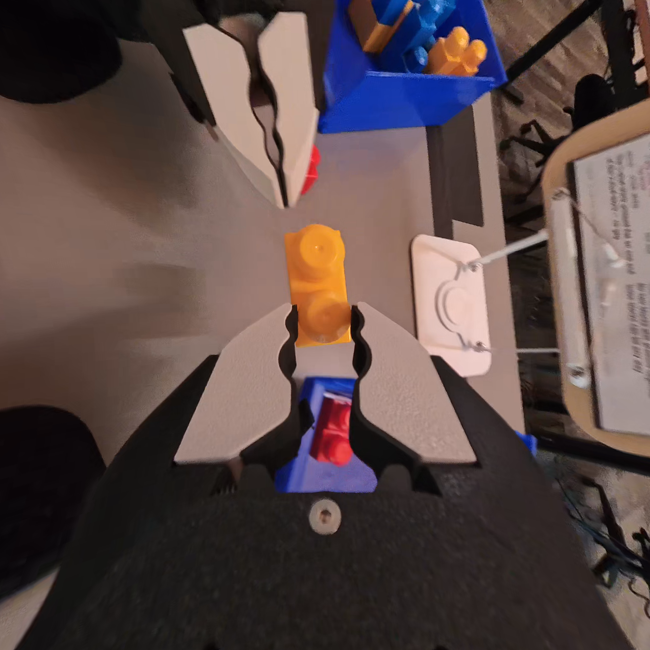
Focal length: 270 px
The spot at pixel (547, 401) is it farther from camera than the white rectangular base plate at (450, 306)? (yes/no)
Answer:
Yes
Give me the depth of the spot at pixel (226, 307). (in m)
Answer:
Approx. 0.288 m
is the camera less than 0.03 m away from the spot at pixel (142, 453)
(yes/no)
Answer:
No
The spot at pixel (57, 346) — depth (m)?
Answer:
Approx. 0.225 m
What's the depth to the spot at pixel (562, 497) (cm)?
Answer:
Approx. 177.3 cm
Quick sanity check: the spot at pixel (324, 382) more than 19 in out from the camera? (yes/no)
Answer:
No
